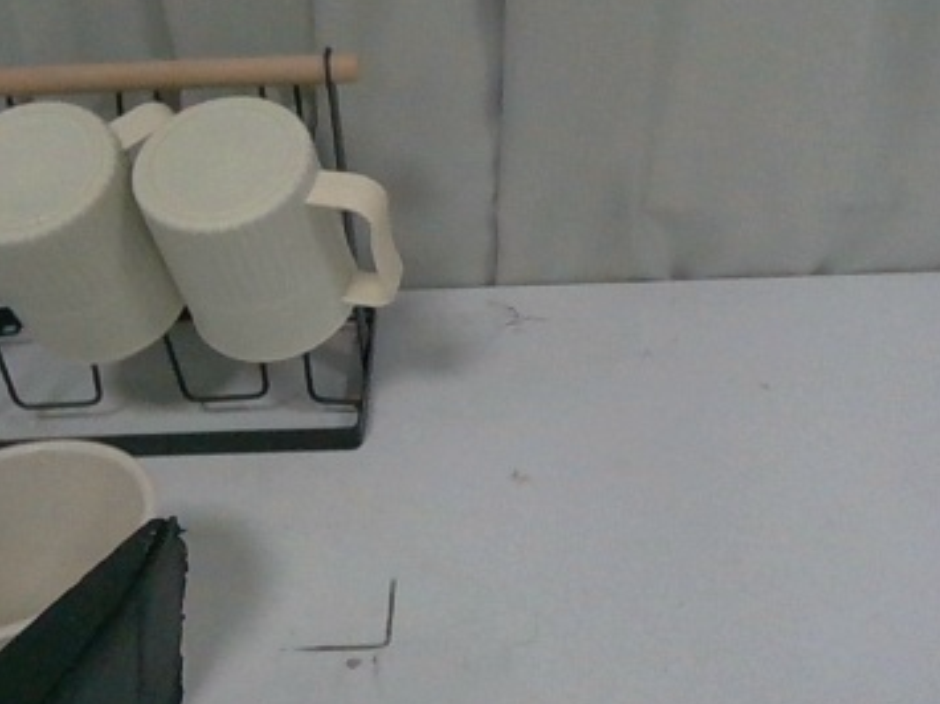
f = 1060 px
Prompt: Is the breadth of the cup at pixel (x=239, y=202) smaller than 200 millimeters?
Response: yes

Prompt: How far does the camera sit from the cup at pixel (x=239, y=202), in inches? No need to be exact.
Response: The cup at pixel (x=239, y=202) sits about 17 inches away.

